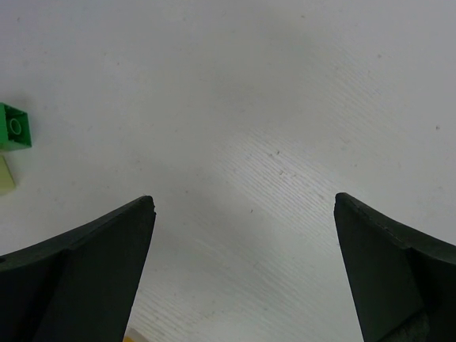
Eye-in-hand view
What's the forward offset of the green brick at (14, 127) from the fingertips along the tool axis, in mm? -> 107 mm.
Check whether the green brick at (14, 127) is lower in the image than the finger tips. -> No.
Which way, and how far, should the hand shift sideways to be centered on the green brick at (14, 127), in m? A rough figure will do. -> Left by 0.19 m.
